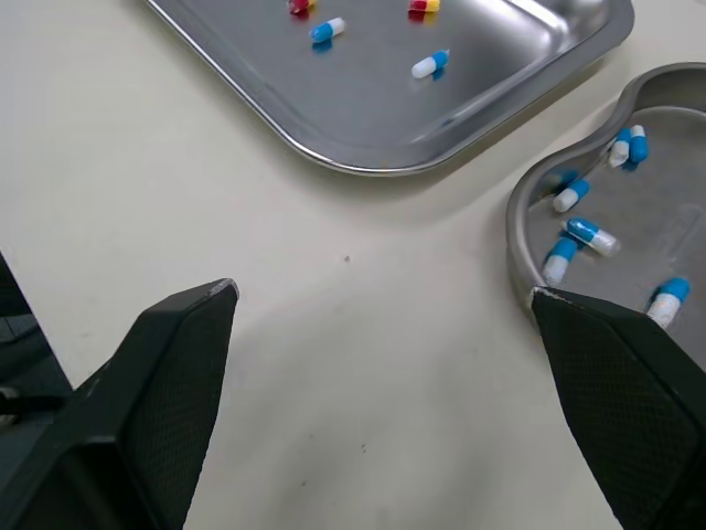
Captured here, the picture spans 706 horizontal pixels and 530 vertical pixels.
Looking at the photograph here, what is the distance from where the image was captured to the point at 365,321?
15.9 centimetres

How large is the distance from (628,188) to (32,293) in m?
0.25

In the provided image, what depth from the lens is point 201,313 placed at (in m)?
0.08

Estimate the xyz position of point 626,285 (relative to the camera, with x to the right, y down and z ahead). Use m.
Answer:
(0.111, 0.006, 0.169)

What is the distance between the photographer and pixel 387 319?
0.522ft

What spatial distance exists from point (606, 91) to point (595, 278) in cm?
11.5

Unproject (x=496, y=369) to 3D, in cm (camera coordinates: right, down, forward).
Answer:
(5.2, 3.5, 15.2)

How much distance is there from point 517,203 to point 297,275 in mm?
87

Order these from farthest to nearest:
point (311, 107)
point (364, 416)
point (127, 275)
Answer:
point (311, 107) > point (127, 275) > point (364, 416)

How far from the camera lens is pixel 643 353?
65mm

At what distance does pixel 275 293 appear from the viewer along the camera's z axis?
0.16 meters

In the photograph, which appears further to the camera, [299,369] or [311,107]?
[311,107]

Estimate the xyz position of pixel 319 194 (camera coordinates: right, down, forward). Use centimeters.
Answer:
(-1.4, -3.3, 18.4)

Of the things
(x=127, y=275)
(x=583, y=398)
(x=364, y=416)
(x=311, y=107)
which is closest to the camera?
(x=583, y=398)

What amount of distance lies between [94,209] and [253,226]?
0.222ft

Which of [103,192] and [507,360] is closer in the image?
[507,360]

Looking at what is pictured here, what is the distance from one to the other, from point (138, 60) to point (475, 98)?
0.18 meters

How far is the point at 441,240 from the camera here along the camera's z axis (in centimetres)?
17.6

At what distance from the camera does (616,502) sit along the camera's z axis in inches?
2.78

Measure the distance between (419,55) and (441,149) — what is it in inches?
3.89

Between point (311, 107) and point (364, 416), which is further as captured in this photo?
point (311, 107)

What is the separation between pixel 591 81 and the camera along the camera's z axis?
0.725ft

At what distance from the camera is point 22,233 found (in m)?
0.17
